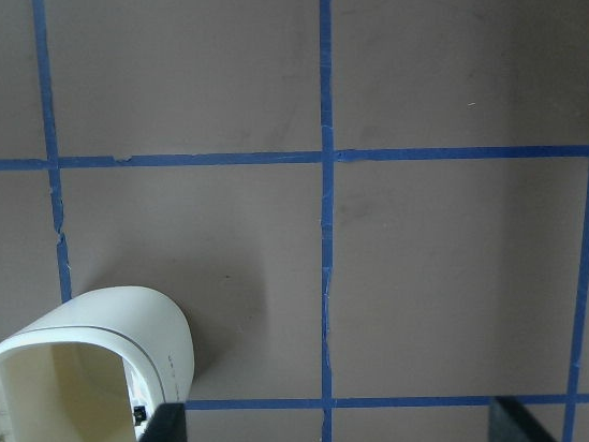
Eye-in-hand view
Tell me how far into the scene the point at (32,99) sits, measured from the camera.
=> The depth is 16.9 inches.
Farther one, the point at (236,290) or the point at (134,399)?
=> The point at (236,290) is further away.
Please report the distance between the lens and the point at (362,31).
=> The point at (362,31) sits about 16.5 inches away.
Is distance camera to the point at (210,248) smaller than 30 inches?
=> Yep.
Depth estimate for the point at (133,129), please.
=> The point at (133,129) sits about 17.1 inches away.
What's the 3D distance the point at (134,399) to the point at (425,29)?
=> The distance is about 14.4 inches.
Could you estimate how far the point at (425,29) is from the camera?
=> Maybe 16.4 inches.
